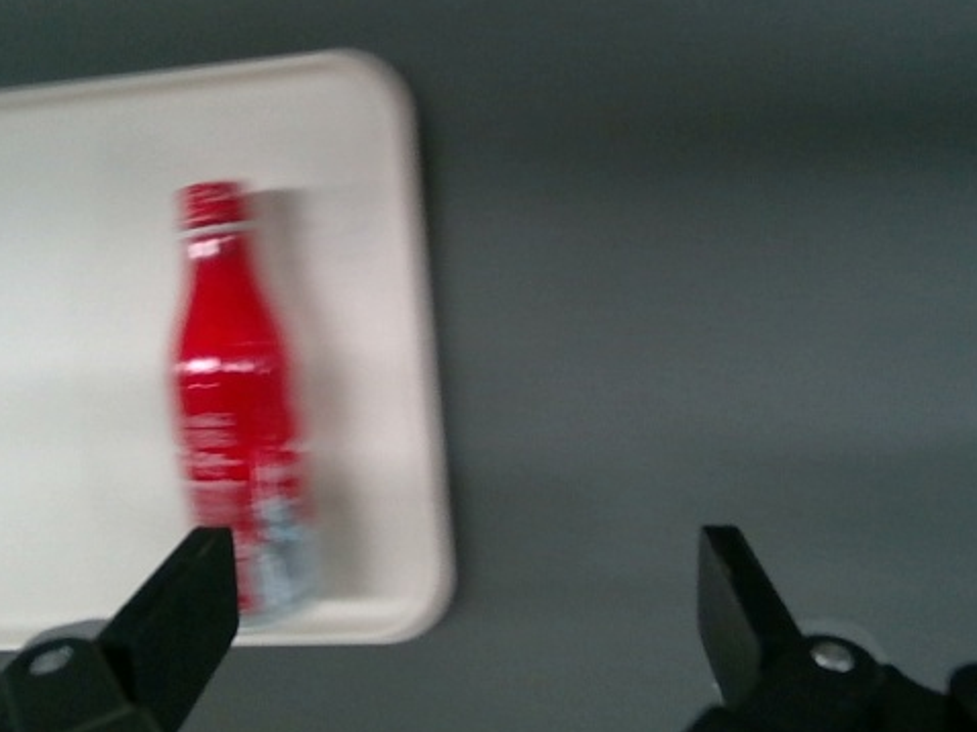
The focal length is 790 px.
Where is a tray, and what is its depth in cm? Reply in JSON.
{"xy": [15, 499], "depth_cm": 38.7}
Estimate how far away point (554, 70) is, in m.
0.361
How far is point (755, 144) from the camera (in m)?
0.353
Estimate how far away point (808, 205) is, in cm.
35.1
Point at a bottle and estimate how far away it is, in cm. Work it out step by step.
Position in the image: (242, 442)
Edges: (210, 182), (262, 624)
Apparent size = √((262 − 210)² + (624 − 182)²) = 445 px
True size ≈ 20.2 cm
Depth = focal length × true size / apparent size = 790 × 20.2 / 445 = 35.9 cm
